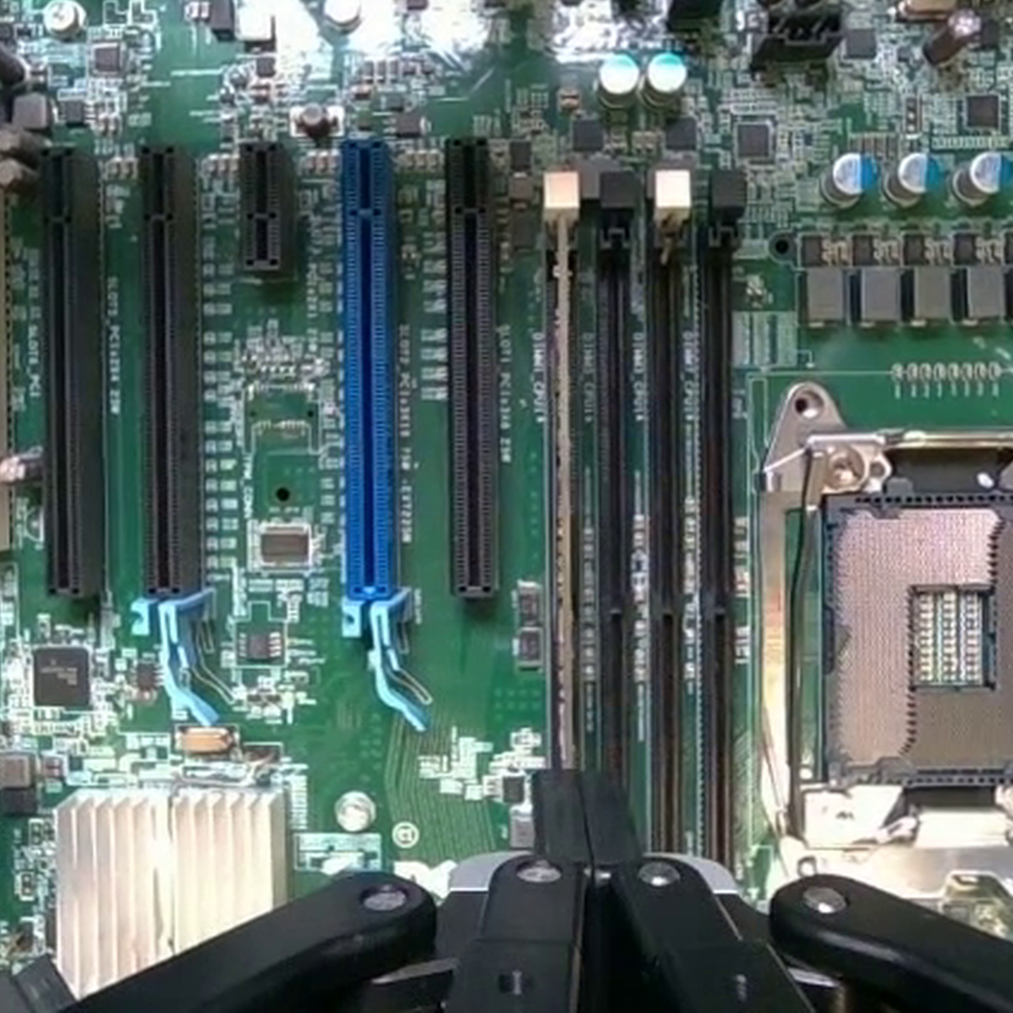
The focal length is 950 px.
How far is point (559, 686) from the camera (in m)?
0.192
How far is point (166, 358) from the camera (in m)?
0.190
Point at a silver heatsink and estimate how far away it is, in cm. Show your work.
Pixel: (159, 868)
Edge pixels: (58, 892), (286, 892)
Size in the image = 286 - 58 = 228 px
Real size ≈ 4.5 cm
Depth = focal length × real size / size in the image = 950 × 4.5 / 228 = 18.8 cm
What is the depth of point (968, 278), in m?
0.184
